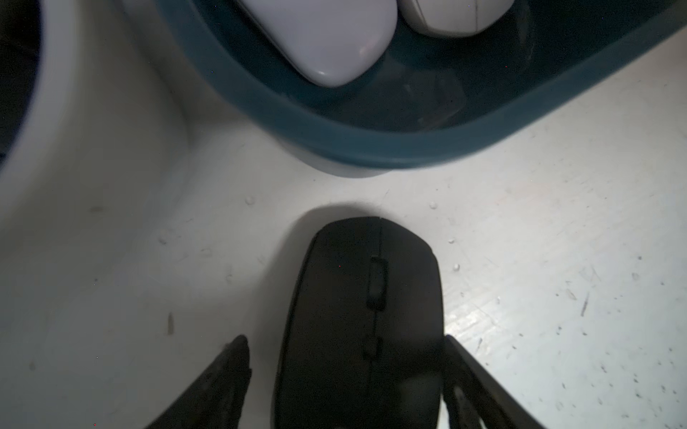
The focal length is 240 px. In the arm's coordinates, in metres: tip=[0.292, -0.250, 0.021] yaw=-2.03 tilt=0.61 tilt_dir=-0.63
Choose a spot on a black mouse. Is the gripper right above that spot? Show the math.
Black mouse: at (359, 374)
Where the gripper would land: (341, 345)
Error right in the image ≈ 0.004 m
Error up in the image ≈ 0.000 m
Image right, in the arm's axes = (cos(yaw), sin(yaw)) = (cos(-2.03), sin(-2.03)) = (-0.443, -0.896)
Image up, in the arm's axes = (-sin(yaw), cos(yaw)) = (0.896, -0.443)
Move = error right * image right + error up * image up = 0.004 * (-0.443, -0.896) + 0.000 * (0.896, -0.443) = (-0.002, -0.004) m
New position = tip + move = (0.292, -0.250) + (-0.002, -0.004) = (0.290, -0.254) m
Length of the move = sqrt((-0.002)^2 + (-0.004)^2) = 0.004 m
Lined up (within 0.02 m)? 0.004 < 0.02, so yes
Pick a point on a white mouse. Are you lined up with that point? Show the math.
White mouse: at (440, 18)
Where the gripper would land: (341, 345)
Error right in the image ≈ 0.042 m
Error up in the image ≈ 0.127 m
Image right, in the arm's axes = (cos(yaw), sin(yaw)) = (cos(-2.03), sin(-2.03)) = (-0.443, -0.896)
Image up, in the arm's axes = (-sin(yaw), cos(yaw)) = (0.896, -0.443)
Move = error right * image right + error up * image up = 0.042 * (-0.443, -0.896) + 0.127 * (0.896, -0.443) = (0.095, -0.094) m
New position = tip + move = (0.292, -0.250) + (0.095, -0.094) = (0.387, -0.344) m
Length of the move = sqrt(0.095^2 + (-0.094)^2) = 0.134 m
Lined up (within 0.02 m)? 0.134 >= 0.02, so no
